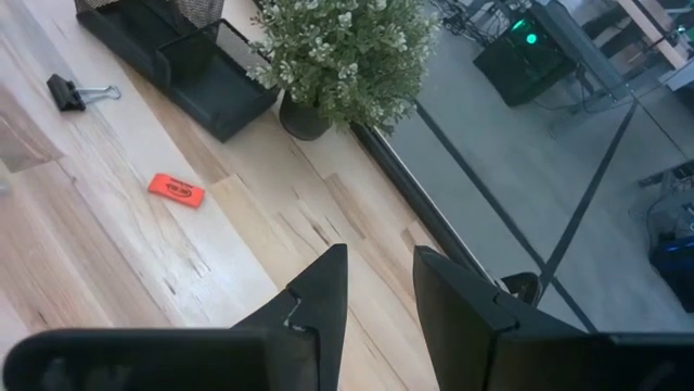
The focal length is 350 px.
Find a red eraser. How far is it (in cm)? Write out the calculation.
Location: (176, 189)
Edge pixels: (149, 180), (202, 199)
Apparent size = √((202 - 149)² + (199 - 180)²) = 56 px
True size ≈ 5.3 cm
Depth = focal length · true size / apparent size = 350 · 5.3 / 56 = 33.1 cm
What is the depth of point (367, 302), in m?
0.409
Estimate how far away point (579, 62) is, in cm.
231.1
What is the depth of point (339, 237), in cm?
42.8
